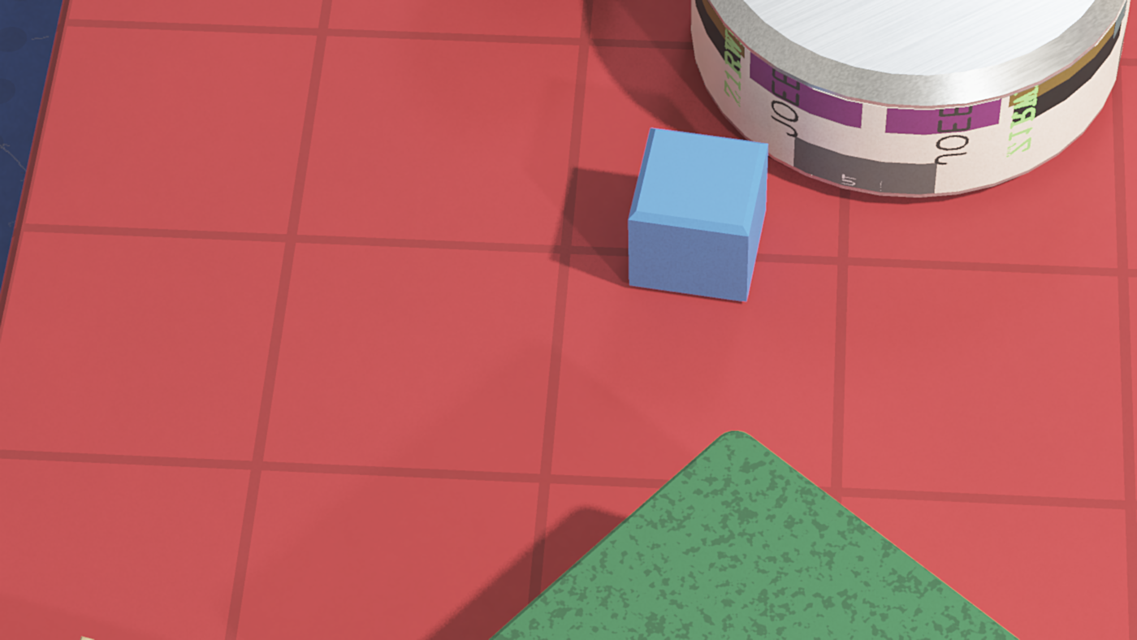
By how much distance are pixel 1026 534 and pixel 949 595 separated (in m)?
0.056

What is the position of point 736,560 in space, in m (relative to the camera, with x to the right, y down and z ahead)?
(0.028, 0.040, 0.565)

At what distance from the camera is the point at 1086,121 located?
65.9 centimetres

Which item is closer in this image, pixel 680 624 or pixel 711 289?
pixel 680 624

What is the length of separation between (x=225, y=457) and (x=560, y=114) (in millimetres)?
102

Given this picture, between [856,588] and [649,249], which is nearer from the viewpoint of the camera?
[856,588]

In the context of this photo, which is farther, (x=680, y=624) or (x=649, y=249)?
(x=649, y=249)

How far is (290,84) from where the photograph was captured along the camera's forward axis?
67.9cm

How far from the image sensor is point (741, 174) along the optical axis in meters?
0.634

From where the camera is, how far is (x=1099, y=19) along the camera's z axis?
2.103 feet

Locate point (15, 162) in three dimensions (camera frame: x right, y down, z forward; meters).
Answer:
(-0.251, -0.071, 1.553)

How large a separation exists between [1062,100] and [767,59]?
5.7 cm

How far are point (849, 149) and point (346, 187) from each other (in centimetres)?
9.8

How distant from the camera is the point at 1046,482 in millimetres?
618

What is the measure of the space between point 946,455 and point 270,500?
123 mm

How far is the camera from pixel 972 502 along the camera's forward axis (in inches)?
24.25

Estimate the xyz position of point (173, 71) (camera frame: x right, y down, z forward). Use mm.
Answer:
(-79, -50, 682)

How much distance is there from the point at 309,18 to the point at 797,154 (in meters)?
0.107

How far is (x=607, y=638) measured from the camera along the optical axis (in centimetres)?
55.7

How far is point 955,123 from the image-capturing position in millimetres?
636

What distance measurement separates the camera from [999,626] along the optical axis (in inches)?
21.91
